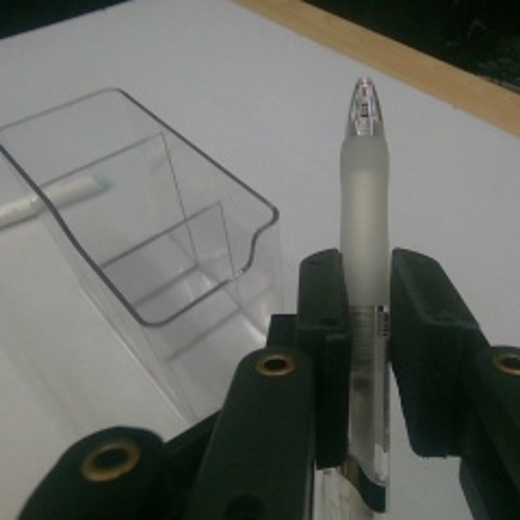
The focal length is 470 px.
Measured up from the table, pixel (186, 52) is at 0.0 inches.
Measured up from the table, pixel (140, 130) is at 3.9 inches.
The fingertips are 5.2 inches off the table.
